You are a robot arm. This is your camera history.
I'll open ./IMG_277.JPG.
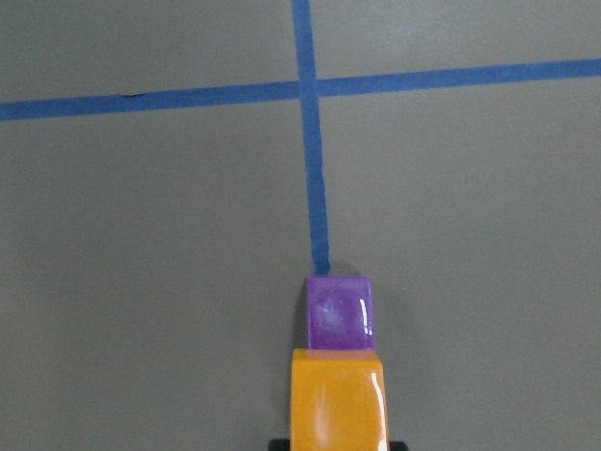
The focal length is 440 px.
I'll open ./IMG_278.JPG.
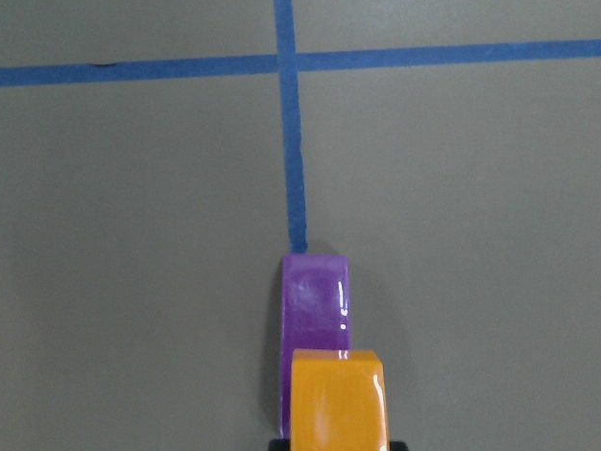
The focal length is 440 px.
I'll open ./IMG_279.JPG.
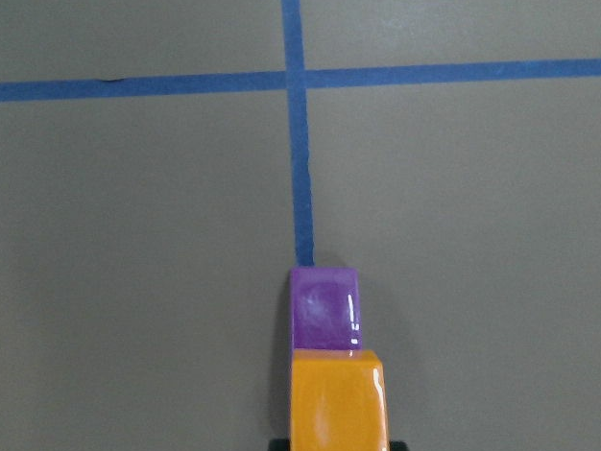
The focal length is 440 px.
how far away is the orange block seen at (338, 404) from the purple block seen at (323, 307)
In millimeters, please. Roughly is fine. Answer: 50
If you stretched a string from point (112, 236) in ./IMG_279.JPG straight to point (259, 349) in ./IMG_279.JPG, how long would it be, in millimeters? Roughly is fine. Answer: 93
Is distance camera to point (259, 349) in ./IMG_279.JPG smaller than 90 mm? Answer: no
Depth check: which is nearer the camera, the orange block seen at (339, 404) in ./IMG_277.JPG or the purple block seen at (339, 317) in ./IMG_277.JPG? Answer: orange block
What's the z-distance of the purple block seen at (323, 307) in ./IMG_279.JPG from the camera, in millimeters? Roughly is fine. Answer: 192
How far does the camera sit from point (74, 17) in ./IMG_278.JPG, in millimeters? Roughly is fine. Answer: 230
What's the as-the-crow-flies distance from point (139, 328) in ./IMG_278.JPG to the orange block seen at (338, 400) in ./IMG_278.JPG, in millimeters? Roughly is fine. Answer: 114
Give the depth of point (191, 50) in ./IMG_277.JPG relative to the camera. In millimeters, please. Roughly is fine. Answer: 240
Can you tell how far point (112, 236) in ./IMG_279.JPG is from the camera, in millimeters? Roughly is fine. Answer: 223
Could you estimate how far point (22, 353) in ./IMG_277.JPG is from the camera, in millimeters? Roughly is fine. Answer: 232
